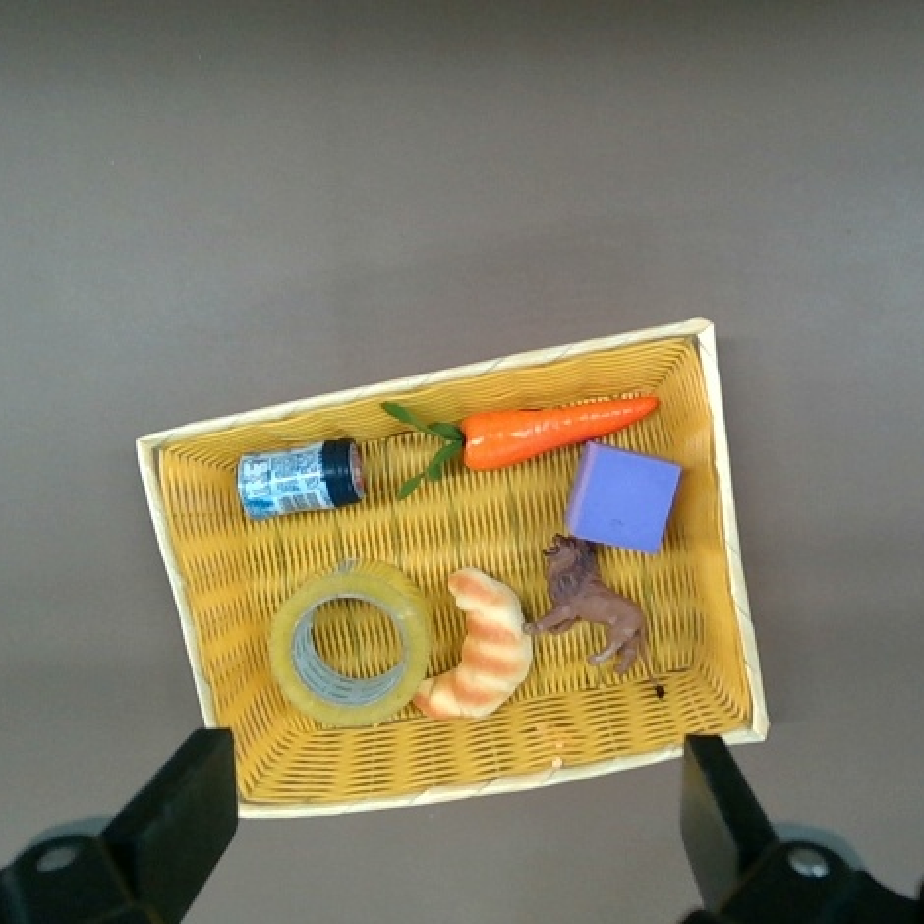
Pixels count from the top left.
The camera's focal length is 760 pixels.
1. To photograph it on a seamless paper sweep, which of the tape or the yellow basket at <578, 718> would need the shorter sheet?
the tape
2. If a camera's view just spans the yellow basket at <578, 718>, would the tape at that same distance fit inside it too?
yes
